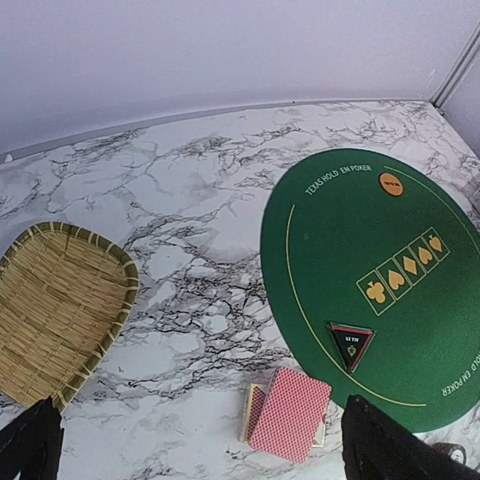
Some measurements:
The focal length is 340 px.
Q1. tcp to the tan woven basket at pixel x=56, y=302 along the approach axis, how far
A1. ~9.5 in

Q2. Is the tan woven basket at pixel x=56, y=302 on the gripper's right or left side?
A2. left

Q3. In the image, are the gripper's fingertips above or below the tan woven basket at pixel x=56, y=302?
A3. below

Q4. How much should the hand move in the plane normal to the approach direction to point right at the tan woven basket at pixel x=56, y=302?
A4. 6.5 in to the left, 4.9 in down

